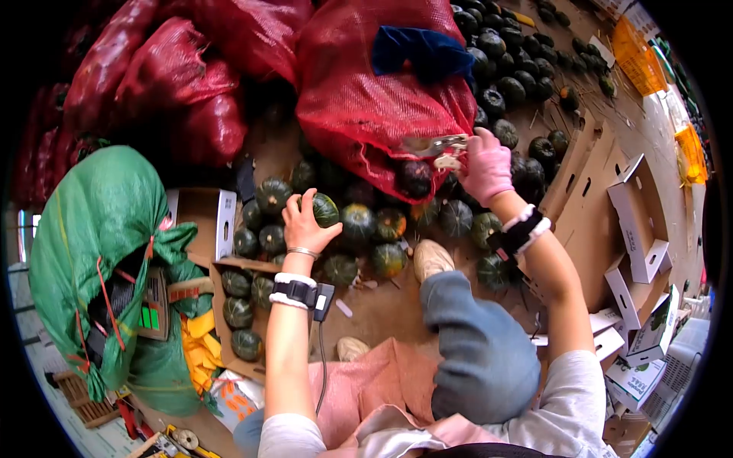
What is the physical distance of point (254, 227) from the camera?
653 mm

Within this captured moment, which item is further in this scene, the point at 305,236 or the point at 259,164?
the point at 259,164

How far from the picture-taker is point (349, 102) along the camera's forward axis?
0.488 metres

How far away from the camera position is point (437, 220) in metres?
0.603

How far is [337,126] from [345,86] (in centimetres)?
12.7

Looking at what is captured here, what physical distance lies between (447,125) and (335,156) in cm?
27.5

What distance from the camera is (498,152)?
1.060ft

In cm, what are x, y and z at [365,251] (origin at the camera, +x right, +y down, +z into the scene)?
(0.9, 5.4, 64.4)

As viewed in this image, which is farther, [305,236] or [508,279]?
[508,279]

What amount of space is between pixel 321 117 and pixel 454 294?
48.1 centimetres

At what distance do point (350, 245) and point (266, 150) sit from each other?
0.424 metres

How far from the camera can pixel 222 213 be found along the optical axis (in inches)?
25.60

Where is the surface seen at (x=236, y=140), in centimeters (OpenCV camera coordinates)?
(-35.8, -26.2, 56.1)

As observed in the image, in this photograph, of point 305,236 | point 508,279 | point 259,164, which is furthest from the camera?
point 259,164

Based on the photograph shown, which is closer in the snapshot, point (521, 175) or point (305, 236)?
point (305, 236)

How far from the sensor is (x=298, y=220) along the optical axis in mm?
428

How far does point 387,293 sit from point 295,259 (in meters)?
0.335

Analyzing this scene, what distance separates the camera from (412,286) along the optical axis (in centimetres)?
63.5

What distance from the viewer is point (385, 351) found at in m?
0.572

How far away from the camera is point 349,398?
0.417 meters

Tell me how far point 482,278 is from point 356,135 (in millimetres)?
493

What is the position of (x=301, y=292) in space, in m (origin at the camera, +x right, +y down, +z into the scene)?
(-0.100, 0.100, 0.373)

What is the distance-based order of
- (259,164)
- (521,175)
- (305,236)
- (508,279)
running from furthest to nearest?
(259,164) → (508,279) → (521,175) → (305,236)
